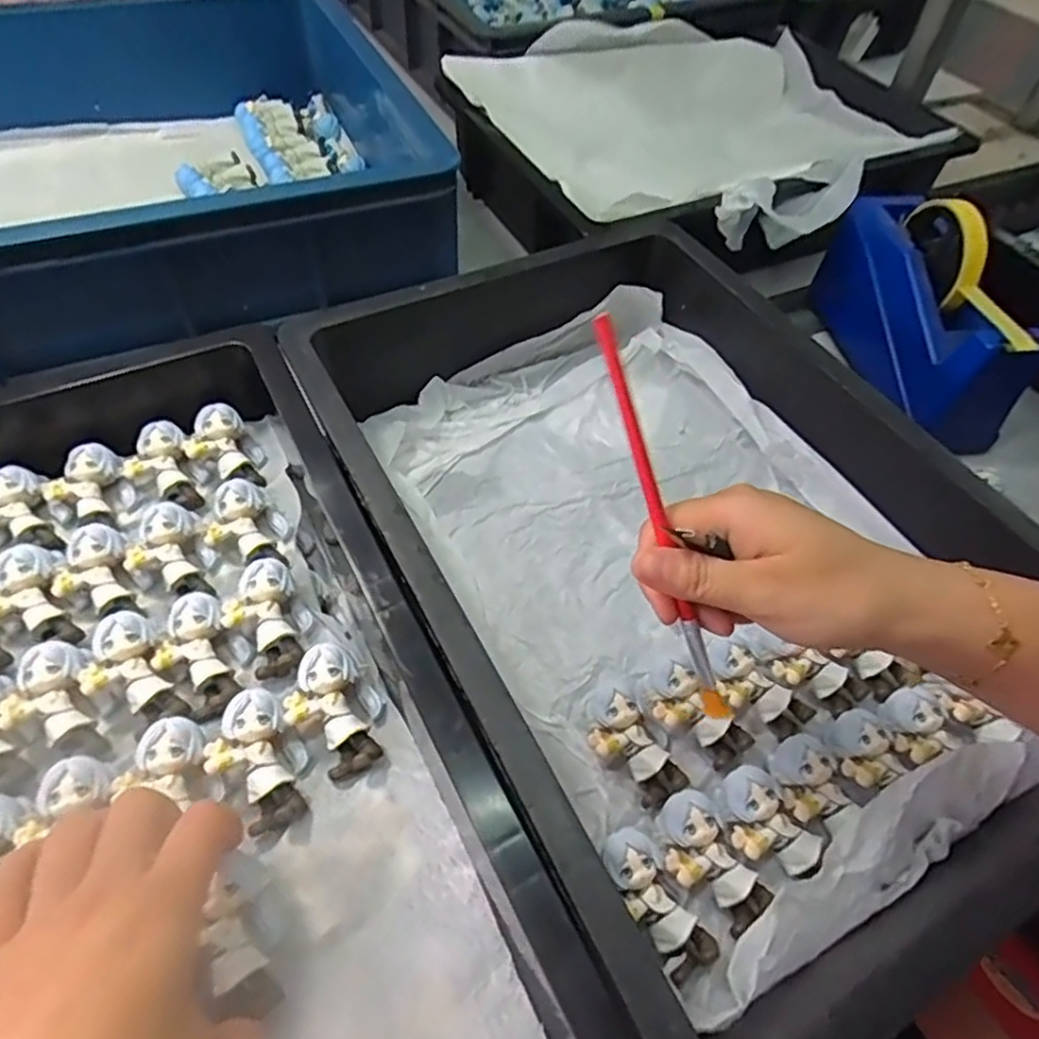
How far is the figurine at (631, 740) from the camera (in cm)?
34.9
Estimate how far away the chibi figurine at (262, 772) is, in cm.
31.1
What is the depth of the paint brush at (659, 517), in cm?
26.5
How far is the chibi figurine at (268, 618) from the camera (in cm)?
35.4
